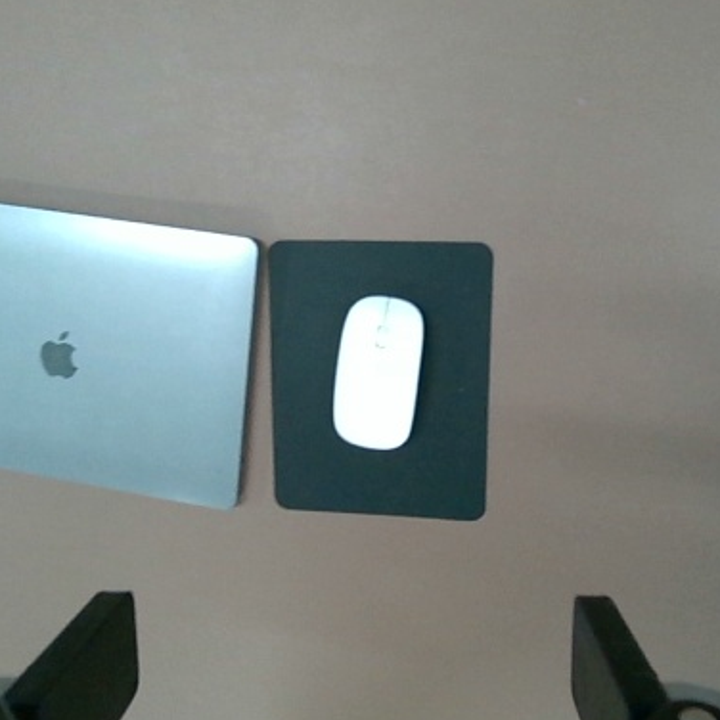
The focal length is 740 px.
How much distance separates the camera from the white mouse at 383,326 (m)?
About 0.520 m
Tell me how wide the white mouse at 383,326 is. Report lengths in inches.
About 2.2 in
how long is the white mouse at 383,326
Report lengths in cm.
About 11.1 cm
